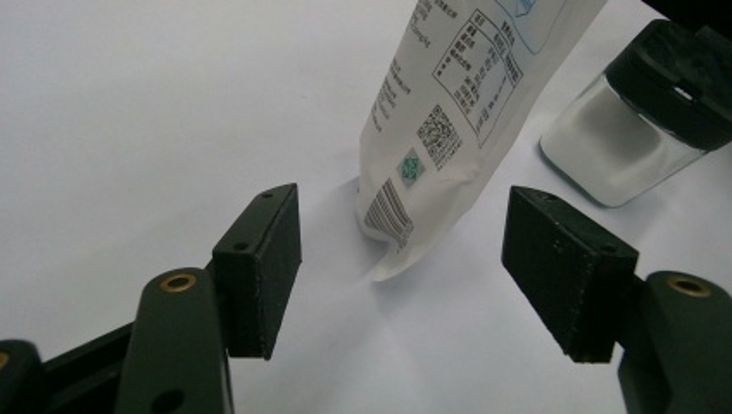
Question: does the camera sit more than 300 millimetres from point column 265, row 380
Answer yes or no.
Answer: No.

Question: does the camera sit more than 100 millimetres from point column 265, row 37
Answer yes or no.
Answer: Yes.

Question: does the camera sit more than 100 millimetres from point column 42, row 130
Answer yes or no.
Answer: Yes.

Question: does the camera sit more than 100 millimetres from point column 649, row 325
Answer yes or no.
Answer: No.

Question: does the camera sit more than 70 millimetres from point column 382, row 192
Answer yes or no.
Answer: Yes.

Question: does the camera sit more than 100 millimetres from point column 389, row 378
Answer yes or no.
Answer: Yes.

